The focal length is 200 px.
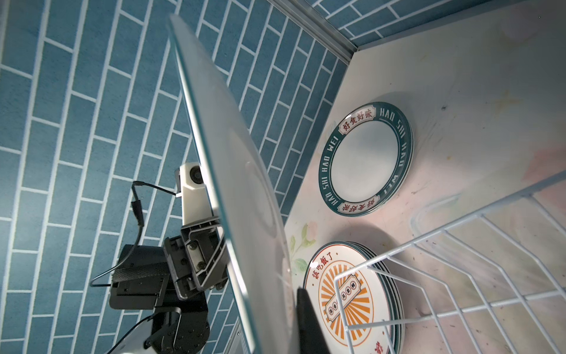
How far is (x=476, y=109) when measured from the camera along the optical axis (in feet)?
0.841

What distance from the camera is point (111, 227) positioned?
0.447 m

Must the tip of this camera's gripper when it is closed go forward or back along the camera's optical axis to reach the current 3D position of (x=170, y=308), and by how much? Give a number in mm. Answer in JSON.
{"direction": "forward", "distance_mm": 156}

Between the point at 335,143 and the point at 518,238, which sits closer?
the point at 518,238

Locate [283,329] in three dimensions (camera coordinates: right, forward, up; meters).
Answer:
(-0.001, 0.062, -0.042)

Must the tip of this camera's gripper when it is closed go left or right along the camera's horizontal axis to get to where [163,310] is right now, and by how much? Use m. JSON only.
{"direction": "left", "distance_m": 0.153}

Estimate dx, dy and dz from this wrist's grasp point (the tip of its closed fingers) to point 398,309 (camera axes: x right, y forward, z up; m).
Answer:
(0.139, 0.154, -0.094)

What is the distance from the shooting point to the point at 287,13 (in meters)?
0.456

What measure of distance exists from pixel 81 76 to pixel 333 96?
0.549 metres

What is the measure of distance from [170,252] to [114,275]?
0.251 feet

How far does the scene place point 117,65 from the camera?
371mm

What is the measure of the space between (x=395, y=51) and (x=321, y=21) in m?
0.197

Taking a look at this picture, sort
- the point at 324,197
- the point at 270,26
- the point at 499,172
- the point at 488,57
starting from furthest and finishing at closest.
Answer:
the point at 270,26 → the point at 324,197 → the point at 488,57 → the point at 499,172

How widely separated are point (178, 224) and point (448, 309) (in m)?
0.542

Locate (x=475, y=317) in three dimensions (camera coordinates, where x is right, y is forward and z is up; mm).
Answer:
(200, 212, -132)

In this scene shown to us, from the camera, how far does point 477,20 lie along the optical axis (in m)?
0.279

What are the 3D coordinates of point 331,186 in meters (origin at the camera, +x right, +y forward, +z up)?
(0.090, 0.411, -0.003)

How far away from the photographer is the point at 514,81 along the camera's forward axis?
0.231m

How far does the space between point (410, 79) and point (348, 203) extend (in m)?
0.228

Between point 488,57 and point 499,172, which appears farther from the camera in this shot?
point 488,57

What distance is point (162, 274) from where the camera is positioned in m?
0.234

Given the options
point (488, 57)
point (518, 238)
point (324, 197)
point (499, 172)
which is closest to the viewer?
point (518, 238)

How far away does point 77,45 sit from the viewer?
0.344 metres

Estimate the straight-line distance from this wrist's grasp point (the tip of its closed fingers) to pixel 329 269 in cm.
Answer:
29.0

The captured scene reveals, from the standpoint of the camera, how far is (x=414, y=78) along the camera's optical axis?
1.113 ft

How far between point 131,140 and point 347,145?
0.447 meters

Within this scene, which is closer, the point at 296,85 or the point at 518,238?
the point at 518,238
